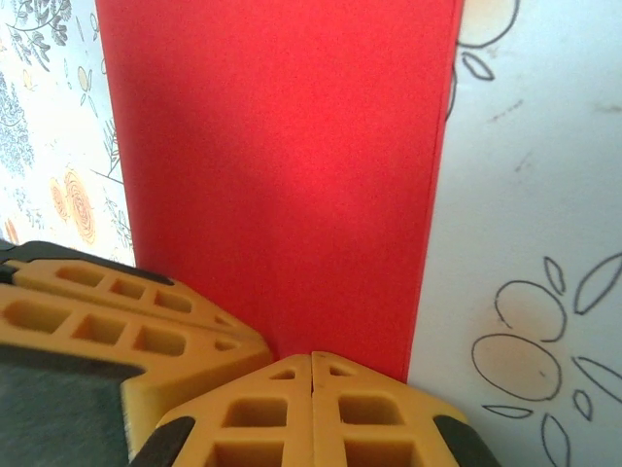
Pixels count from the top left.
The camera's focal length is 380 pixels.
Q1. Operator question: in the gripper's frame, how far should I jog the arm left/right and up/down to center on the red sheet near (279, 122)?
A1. Go 0.7 cm left and 5.8 cm up.

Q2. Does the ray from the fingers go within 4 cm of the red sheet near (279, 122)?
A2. Nope

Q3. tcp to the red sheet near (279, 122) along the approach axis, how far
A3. I'd say 1.1 cm.

